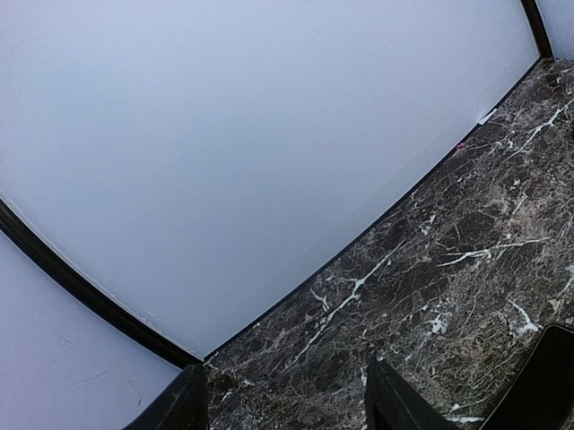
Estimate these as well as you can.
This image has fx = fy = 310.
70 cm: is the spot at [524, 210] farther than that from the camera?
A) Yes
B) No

B

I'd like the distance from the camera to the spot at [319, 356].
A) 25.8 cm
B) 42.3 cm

B

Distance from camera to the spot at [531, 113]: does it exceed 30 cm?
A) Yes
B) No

A

